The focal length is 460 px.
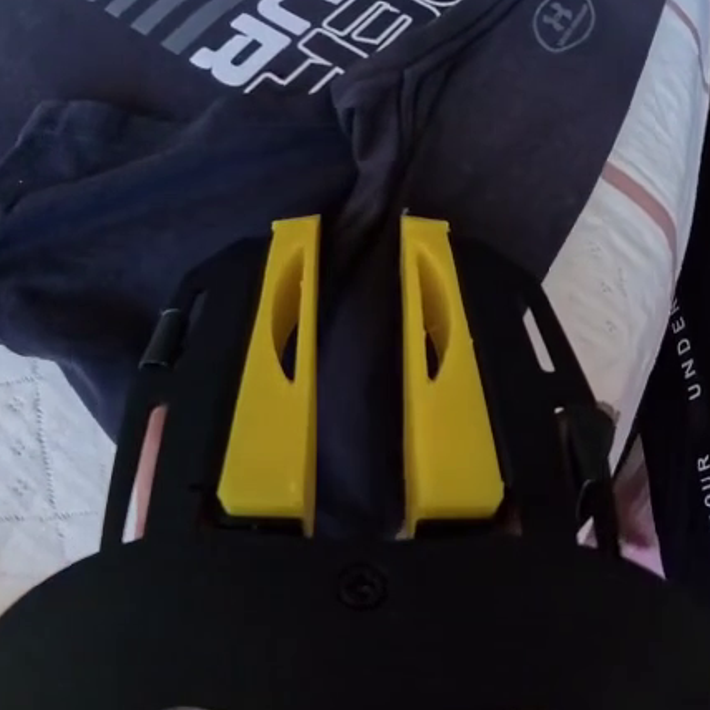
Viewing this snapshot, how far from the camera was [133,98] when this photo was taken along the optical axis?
0.639ft

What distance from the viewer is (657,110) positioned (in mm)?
225

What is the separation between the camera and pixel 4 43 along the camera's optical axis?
0.653ft

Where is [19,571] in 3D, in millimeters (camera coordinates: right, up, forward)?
(-149, -110, 175)

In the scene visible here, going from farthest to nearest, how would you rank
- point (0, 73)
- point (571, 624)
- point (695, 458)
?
point (695, 458), point (0, 73), point (571, 624)

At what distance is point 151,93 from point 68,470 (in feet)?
0.606

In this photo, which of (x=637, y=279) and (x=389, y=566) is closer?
(x=389, y=566)

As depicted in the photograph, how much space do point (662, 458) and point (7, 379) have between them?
0.496 m

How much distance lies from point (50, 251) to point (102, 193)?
3.8 centimetres

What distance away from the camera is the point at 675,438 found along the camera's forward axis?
365 millimetres

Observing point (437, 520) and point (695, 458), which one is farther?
point (695, 458)

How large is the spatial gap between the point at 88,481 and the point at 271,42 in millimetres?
229

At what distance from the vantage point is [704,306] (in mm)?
349

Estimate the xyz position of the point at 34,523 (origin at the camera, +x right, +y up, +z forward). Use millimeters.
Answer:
(-140, -84, 178)

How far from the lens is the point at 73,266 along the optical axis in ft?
0.610

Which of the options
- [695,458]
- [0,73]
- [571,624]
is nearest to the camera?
[571,624]

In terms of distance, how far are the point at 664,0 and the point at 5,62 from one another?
1.461 ft

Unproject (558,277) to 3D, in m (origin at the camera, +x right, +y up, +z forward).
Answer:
(0.094, 0.032, 0.202)

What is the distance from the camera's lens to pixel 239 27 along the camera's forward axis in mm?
201

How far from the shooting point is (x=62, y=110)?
0.191 meters

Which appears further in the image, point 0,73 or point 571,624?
point 0,73

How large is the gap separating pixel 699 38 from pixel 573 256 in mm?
265

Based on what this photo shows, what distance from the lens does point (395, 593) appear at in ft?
0.183
